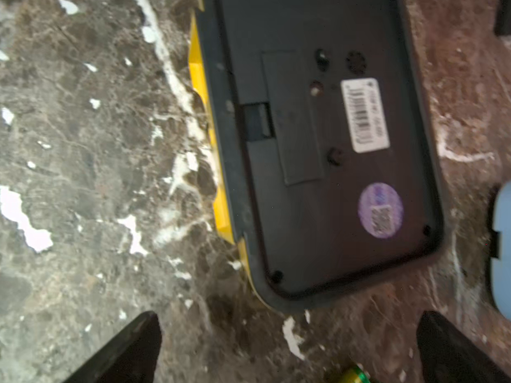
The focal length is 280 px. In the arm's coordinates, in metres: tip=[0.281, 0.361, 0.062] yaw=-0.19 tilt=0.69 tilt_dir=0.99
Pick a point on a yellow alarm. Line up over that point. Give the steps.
Yellow alarm: pixel (322, 118)
Going straight down, the gripper lands at: (281, 314)
Error right in the image: about 0.019 m
Error up in the image: about 0.074 m
Image right, in the arm's axes = (cos(yaw), sin(yaw)) = (cos(-0.19), sin(-0.19)) = (0.982, -0.189)
Image up, in the arm's axes = (-sin(yaw), cos(yaw)) = (0.189, 0.982)
Move = error right * image right + error up * image up = 0.019 * (0.982, -0.189) + 0.074 * (0.189, 0.982) = (0.033, 0.069) m
Goal = tip + move = (0.281, 0.361) + (0.033, 0.069) = (0.314, 0.430) m
Distance to move = sqrt(0.033^2 + 0.069^2) = 0.076 m
Lined up already (within 0.02 m)? 0.076 >= 0.02, so no
